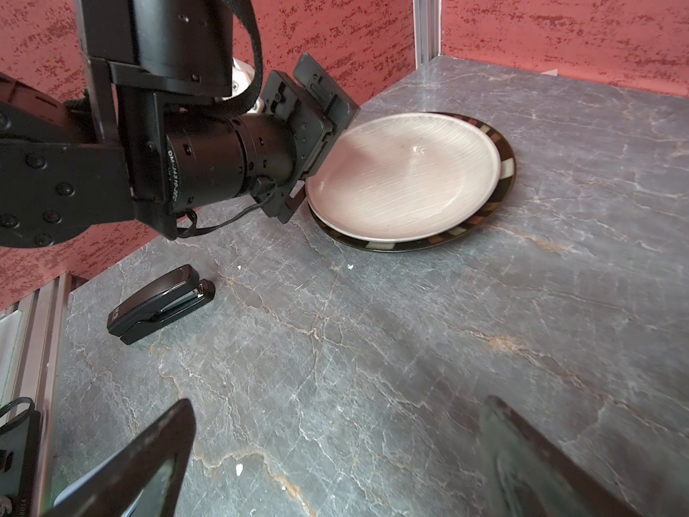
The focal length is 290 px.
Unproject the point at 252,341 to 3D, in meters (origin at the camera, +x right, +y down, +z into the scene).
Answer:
(-0.088, 0.074, 0.275)

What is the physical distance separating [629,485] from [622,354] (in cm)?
7.3

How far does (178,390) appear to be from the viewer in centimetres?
26.3

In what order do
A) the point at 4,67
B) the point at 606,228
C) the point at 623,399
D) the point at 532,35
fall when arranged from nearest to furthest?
the point at 623,399, the point at 606,228, the point at 4,67, the point at 532,35

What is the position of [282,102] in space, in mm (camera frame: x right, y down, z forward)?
(-50, -117, 228)

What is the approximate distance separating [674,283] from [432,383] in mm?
188

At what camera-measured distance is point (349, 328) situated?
0.261 m

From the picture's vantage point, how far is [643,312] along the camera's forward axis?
8.49 inches

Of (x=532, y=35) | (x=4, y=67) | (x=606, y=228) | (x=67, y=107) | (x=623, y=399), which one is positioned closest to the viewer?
(x=67, y=107)

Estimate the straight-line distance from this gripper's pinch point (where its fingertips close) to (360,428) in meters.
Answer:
0.136

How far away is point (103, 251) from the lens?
1.425ft

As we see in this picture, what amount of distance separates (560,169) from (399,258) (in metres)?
0.193

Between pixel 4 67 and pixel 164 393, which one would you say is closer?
pixel 164 393

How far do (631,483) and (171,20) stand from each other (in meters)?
0.326

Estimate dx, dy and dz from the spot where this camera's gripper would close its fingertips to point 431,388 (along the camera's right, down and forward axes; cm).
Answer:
(6.8, 4.1, 12.2)

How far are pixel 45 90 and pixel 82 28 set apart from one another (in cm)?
30.8

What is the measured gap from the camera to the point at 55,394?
291 millimetres

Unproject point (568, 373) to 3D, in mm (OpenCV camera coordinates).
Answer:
(150, 72, 204)

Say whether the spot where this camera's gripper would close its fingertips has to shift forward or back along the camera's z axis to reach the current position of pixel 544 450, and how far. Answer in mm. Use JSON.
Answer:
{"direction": "back", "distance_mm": 23}

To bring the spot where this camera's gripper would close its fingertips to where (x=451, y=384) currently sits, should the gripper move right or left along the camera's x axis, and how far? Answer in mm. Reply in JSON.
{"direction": "right", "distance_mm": 83}

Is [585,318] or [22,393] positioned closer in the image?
[585,318]

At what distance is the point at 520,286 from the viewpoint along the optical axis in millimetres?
247

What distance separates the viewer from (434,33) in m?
0.543

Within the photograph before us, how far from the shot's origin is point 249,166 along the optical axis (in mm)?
198

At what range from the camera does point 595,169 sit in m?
0.299

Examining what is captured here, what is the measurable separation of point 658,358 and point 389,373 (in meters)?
0.173

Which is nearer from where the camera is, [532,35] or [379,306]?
[379,306]
